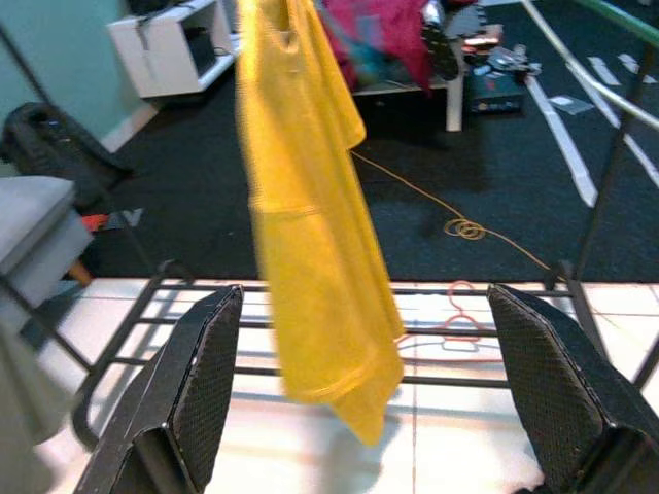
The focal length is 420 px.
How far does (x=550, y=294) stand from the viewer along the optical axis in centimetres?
86.8

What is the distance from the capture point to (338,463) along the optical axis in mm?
805

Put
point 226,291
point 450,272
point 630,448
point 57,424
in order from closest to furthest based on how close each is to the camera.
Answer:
point 630,448 < point 226,291 < point 57,424 < point 450,272

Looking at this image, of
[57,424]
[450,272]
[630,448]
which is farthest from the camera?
[450,272]

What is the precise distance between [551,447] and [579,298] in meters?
0.870

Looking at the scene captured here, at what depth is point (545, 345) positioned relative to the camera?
0.084 meters

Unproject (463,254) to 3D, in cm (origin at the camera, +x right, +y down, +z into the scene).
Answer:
(37.1, 3.1, 112.1)

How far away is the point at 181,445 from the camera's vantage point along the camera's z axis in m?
0.071

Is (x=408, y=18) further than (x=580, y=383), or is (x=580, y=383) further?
(x=408, y=18)

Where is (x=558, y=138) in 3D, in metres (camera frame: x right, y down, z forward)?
(0.824, -0.373, 1.459)

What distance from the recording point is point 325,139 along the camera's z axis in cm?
43.1

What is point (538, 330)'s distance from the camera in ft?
0.288

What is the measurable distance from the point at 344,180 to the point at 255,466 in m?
0.642

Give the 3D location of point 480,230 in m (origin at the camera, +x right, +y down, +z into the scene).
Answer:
(0.438, -0.038, 1.181)

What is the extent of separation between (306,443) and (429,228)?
2.237 feet

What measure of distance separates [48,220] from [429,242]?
1011 mm

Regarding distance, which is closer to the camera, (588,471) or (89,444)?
(588,471)

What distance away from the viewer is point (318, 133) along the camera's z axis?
417 millimetres

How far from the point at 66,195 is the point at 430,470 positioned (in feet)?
3.634

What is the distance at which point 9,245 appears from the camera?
0.946 meters

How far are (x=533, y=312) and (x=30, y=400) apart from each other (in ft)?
3.054

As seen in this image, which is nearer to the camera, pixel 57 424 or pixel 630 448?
pixel 630 448

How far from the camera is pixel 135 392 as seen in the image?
75 millimetres
